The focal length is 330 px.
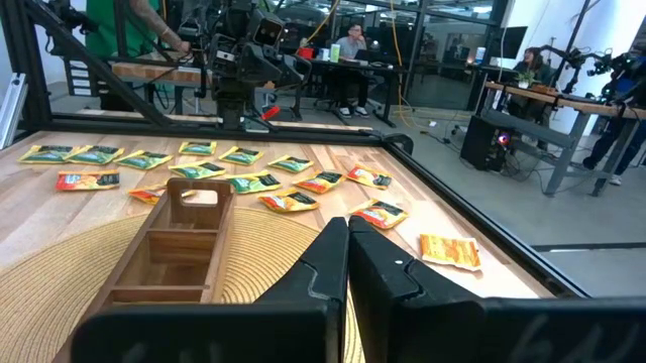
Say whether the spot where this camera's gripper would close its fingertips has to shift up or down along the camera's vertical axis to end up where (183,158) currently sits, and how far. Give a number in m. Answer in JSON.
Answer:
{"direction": "up", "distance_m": 0.062}

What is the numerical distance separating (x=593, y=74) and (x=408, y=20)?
84.51 inches

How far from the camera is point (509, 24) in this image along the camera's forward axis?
377.2 cm

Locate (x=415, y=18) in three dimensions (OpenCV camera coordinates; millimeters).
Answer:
(1180, -2061, 4079)

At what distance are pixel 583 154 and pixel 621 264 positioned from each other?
5.040ft

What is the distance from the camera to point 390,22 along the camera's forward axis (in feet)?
13.312

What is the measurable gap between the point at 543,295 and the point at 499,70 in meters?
3.694

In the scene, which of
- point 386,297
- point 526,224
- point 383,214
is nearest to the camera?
point 386,297

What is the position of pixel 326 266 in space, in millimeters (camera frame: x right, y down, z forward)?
(1, 18, 70)

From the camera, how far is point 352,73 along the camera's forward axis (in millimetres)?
4108

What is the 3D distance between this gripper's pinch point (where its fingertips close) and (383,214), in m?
0.384

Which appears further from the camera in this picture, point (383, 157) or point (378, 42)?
point (378, 42)

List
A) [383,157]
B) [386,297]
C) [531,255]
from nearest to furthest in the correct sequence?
[386,297] < [531,255] < [383,157]

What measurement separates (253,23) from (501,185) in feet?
9.828

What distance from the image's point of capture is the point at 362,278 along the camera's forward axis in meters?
0.083

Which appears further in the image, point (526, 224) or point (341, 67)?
point (341, 67)

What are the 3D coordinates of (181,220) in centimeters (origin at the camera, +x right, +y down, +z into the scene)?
(-16.9, 4.6, 39.4)

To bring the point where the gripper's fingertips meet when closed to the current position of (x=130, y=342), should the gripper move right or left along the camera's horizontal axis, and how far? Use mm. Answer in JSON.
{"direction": "left", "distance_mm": 30}

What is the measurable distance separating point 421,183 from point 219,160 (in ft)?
1.259

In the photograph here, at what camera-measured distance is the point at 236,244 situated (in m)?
0.378

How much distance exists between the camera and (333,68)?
3.879m

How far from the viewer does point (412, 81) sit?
4.446 metres

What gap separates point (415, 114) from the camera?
456.5 centimetres

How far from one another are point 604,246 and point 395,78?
2.936 meters

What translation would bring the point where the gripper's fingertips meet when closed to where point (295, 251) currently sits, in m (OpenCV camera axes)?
(-0.041, 0.061, 0.269)

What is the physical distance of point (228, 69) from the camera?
1.748 feet

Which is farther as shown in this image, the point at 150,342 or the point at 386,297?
the point at 386,297
